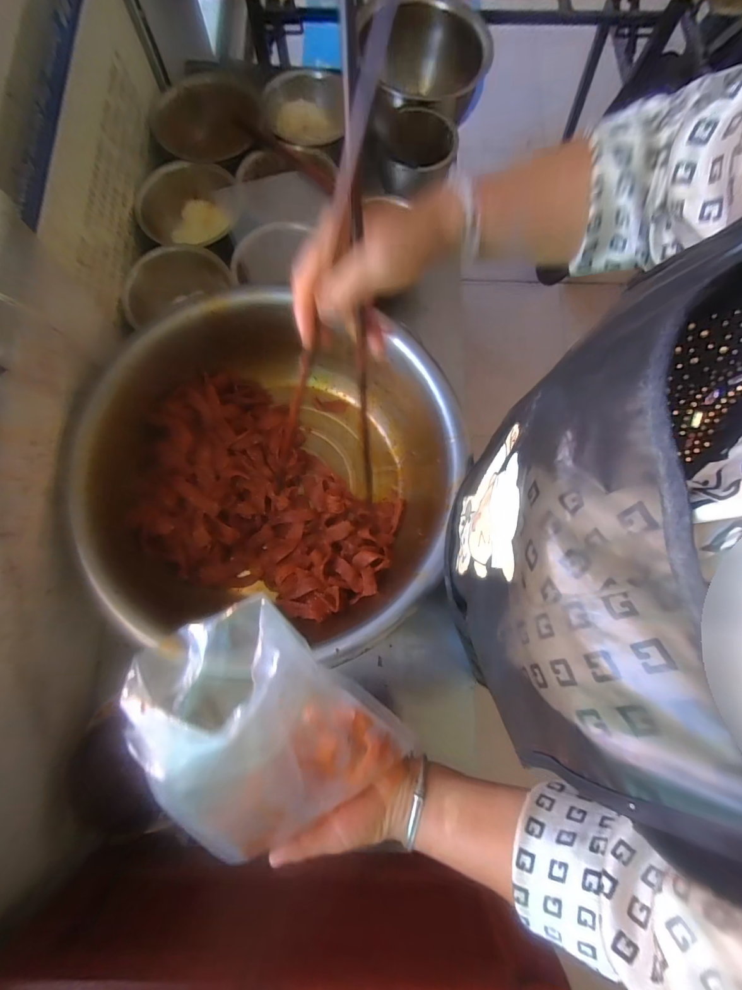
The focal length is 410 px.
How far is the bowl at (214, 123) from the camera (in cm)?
85.8
